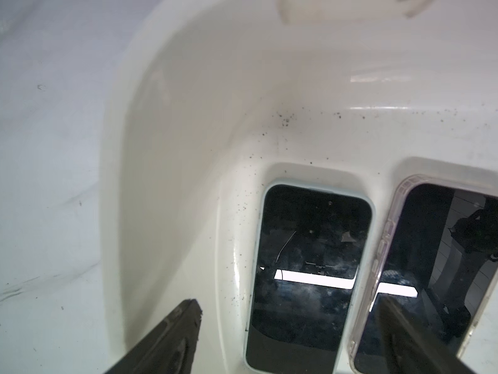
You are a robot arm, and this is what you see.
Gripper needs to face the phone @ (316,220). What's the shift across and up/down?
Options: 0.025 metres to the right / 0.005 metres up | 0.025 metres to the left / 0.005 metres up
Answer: 0.025 metres to the right / 0.005 metres up
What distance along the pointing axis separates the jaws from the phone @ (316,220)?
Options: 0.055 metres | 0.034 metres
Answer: 0.055 metres
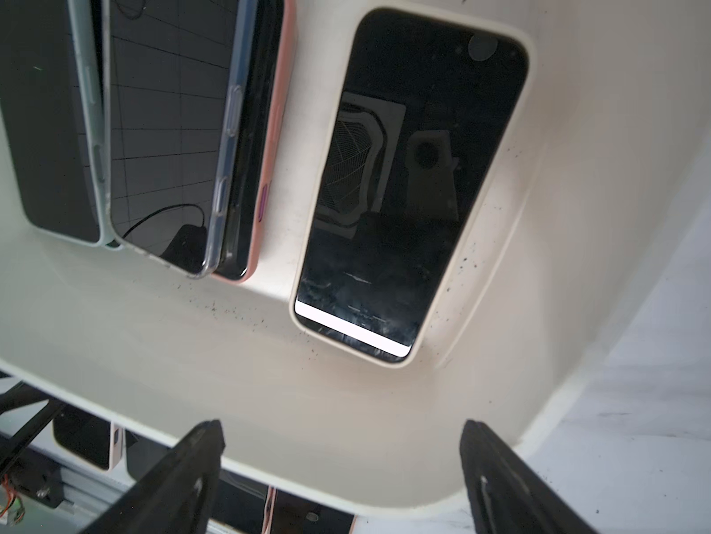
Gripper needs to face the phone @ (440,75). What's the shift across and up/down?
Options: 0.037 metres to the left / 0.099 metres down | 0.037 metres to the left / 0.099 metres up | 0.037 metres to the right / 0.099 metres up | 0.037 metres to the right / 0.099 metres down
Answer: 0.037 metres to the right / 0.099 metres up
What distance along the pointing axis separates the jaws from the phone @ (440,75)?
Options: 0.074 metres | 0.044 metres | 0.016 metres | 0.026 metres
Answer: 0.074 metres
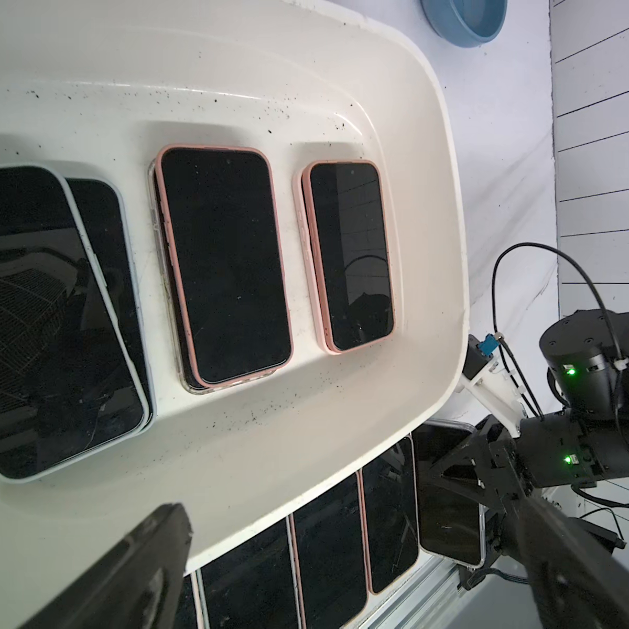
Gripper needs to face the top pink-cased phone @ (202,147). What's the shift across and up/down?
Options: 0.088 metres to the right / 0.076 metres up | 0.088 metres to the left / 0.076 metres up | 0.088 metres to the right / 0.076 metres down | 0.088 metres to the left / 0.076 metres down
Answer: 0.088 metres to the left / 0.076 metres up
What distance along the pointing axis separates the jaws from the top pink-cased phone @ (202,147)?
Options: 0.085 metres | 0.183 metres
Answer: 0.183 metres
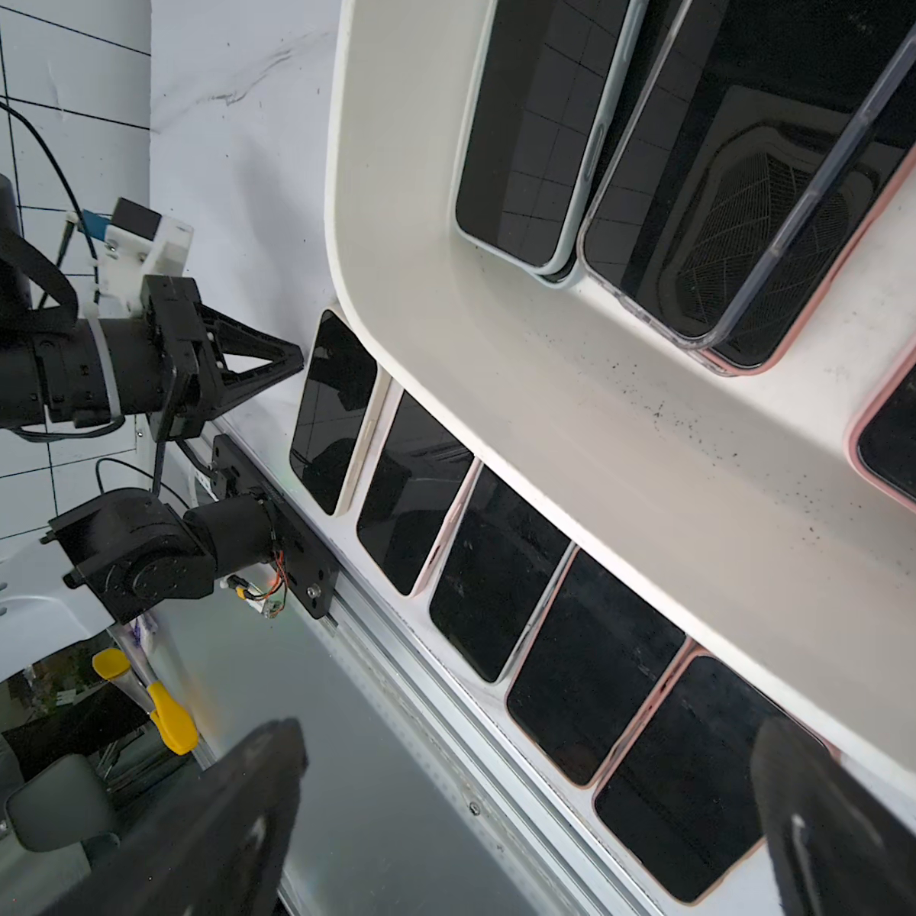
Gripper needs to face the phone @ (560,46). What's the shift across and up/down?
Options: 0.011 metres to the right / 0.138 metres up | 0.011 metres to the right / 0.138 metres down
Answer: 0.011 metres to the right / 0.138 metres up
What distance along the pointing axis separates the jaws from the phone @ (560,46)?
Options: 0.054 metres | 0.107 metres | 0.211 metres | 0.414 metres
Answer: 0.211 metres
